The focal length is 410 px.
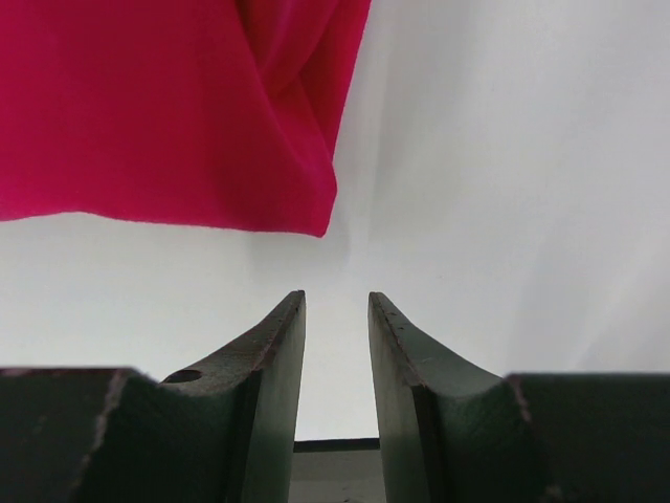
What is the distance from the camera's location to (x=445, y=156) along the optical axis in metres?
0.159

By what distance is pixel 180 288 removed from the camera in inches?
7.35

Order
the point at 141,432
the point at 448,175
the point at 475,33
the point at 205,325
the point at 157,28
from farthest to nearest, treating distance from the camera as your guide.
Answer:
the point at 205,325, the point at 448,175, the point at 475,33, the point at 157,28, the point at 141,432

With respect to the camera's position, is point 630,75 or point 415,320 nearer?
point 630,75

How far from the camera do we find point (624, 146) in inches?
6.38

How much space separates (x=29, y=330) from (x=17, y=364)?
1.09 inches

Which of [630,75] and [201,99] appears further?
[630,75]

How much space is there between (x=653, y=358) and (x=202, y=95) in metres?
0.284

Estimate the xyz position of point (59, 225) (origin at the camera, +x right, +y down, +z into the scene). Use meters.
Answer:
(-0.113, -0.011, 0.163)

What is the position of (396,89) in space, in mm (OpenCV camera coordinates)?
(20, -58, 143)

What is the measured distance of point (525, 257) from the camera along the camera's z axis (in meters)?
0.191

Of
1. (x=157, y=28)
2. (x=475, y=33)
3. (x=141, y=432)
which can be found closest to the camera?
(x=141, y=432)

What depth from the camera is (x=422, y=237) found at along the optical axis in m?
0.180

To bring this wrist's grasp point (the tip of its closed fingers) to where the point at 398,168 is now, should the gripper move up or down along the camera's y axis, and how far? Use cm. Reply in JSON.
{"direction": "up", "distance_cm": 5.0}

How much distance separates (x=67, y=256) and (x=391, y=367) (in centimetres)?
15.4

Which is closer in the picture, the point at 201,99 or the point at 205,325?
the point at 201,99

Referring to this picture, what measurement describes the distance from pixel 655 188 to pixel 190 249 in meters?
0.202

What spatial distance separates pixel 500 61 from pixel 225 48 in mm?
94

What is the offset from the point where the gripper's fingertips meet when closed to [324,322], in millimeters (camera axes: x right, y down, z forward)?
(-7, 17, 56)

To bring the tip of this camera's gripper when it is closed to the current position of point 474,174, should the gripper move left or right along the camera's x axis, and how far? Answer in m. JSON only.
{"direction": "right", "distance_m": 0.055}

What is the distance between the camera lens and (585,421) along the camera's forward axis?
32 millimetres

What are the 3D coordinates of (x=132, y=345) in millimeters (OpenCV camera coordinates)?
(-104, 46, 205)

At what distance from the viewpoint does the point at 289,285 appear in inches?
7.49

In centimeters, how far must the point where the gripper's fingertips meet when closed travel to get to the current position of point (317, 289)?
4.4

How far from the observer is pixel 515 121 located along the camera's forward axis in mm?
153

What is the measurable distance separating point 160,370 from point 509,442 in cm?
21.8

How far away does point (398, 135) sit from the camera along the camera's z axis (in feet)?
0.501
